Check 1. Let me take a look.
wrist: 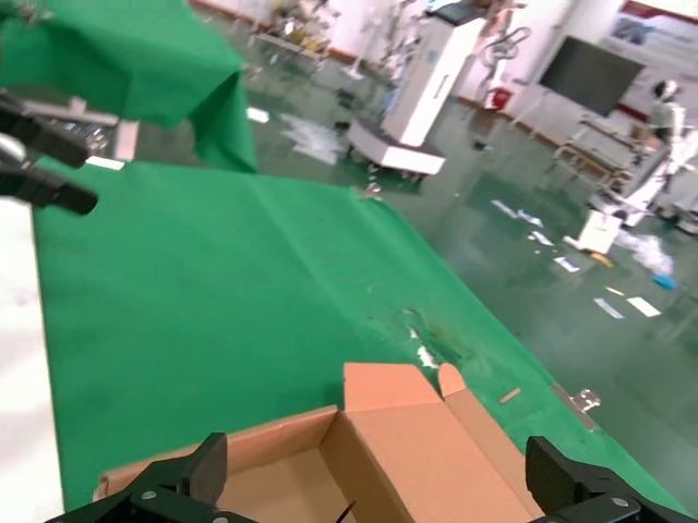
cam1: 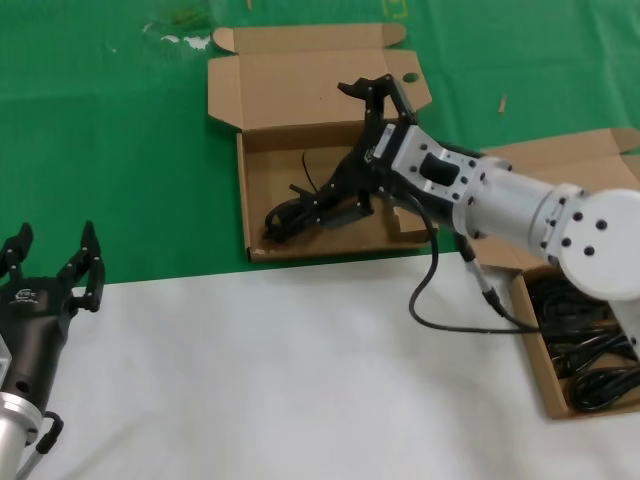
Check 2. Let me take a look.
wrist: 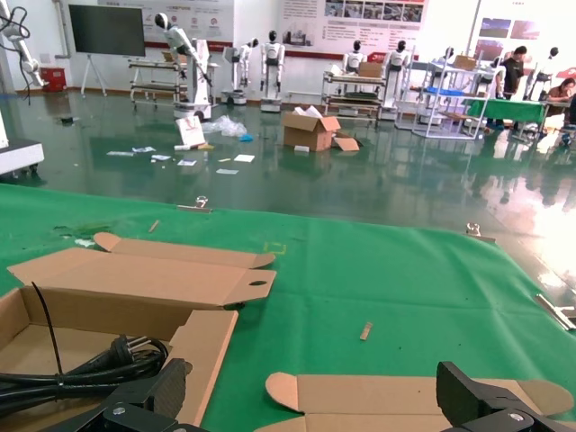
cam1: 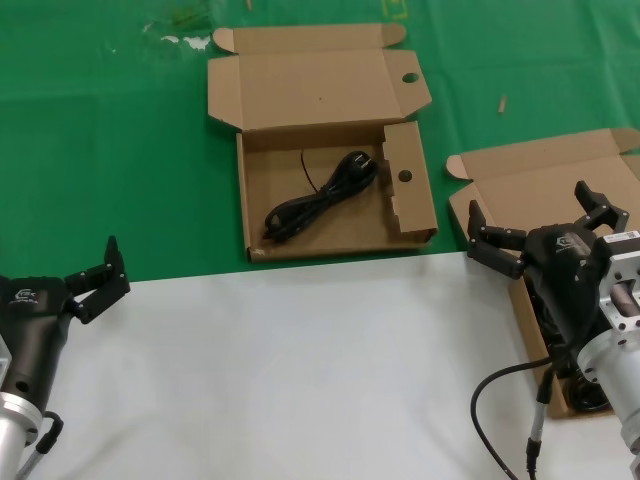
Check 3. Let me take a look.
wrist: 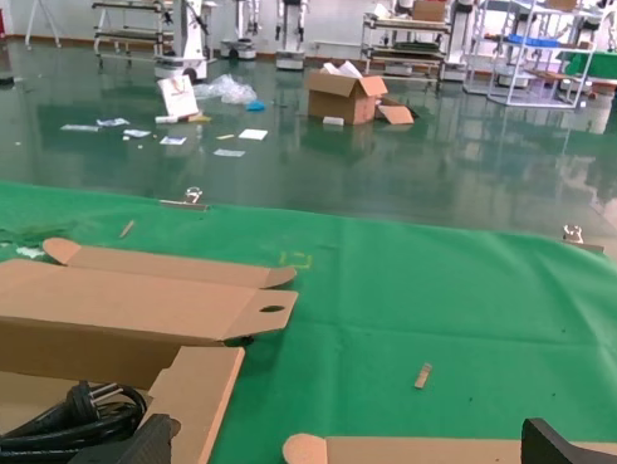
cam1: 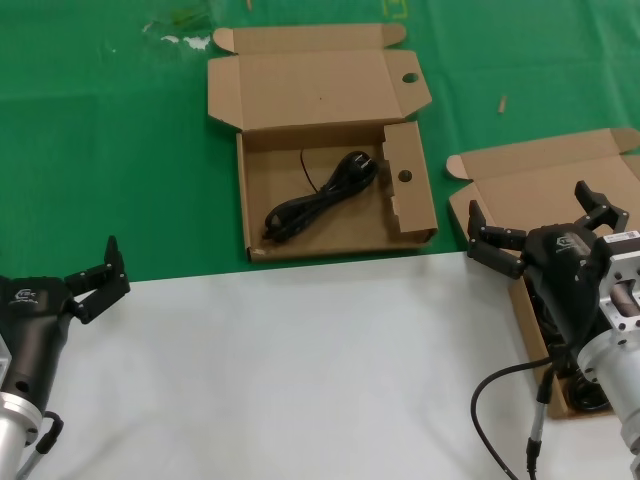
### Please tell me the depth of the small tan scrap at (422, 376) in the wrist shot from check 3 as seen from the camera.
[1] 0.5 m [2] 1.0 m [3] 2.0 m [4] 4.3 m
1

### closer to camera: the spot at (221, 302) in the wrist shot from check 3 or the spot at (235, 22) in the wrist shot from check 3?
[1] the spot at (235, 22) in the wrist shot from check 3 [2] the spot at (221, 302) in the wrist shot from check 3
2

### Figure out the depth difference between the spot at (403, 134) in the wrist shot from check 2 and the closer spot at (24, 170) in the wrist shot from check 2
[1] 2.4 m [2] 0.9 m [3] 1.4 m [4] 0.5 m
1

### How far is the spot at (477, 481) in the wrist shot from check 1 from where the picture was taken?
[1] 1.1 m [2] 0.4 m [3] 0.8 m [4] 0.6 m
2

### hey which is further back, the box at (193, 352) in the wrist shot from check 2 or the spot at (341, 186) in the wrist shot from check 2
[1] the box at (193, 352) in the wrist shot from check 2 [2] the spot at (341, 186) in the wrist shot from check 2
2

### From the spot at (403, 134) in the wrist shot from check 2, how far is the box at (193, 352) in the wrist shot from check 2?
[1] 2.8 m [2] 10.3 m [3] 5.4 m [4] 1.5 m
3

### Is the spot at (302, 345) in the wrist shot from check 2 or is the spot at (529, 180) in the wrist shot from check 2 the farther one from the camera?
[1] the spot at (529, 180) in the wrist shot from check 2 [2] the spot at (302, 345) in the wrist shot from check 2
1

